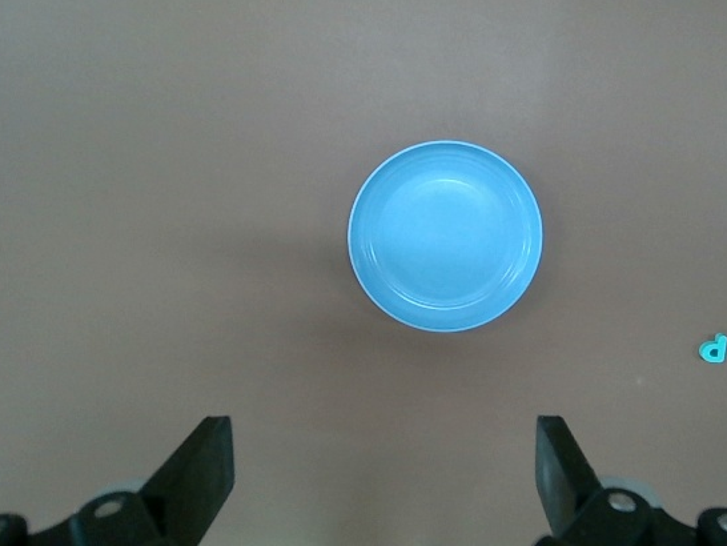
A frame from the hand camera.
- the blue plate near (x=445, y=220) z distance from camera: 21.2 inches
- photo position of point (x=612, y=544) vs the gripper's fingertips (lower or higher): lower
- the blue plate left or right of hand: right
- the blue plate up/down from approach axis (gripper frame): up: 1.6 inches
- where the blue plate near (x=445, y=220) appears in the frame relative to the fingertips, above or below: above
